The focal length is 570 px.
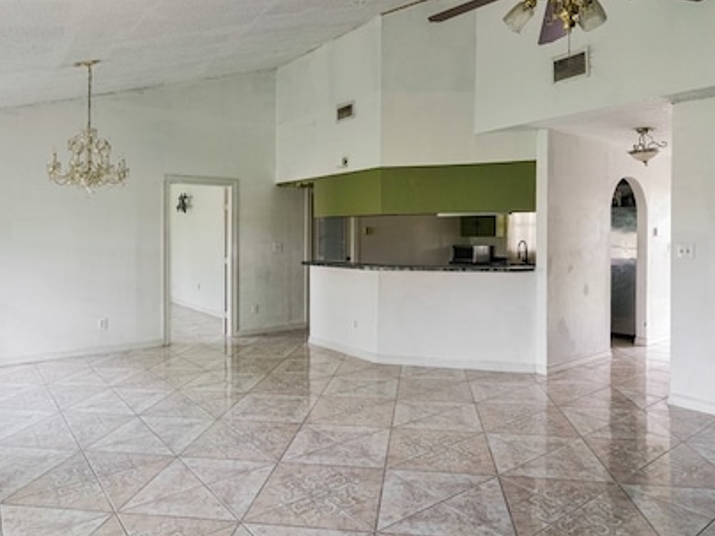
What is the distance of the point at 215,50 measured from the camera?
553cm

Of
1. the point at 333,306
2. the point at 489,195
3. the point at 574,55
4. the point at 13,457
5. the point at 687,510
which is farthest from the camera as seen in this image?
the point at 333,306

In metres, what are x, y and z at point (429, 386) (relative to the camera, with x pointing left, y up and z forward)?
(-0.66, -1.08, 5.38)

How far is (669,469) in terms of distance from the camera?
3.50 m

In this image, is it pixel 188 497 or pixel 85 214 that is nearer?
pixel 188 497

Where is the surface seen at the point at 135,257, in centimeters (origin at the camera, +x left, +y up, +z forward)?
(264, 14, 683)

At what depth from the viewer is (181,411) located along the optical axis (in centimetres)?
463

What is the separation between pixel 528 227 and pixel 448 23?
8.03ft

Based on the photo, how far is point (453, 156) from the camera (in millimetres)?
5849

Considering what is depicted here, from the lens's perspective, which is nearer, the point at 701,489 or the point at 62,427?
the point at 701,489

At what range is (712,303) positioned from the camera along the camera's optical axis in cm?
446

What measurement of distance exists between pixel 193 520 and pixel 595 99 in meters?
4.20

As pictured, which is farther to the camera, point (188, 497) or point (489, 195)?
point (489, 195)

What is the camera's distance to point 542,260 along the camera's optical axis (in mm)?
5685

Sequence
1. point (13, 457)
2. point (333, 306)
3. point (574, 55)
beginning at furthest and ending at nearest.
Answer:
point (333, 306) → point (574, 55) → point (13, 457)

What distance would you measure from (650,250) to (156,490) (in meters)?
6.37

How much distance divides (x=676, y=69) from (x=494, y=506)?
10.8 ft

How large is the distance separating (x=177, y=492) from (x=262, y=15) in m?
3.64

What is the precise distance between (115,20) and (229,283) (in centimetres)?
443

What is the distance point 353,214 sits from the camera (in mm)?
6489

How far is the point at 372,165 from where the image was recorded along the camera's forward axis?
6084 millimetres

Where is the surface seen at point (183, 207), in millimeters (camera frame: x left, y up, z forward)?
(3095, 1081, 10136)

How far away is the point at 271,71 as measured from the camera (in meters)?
7.69
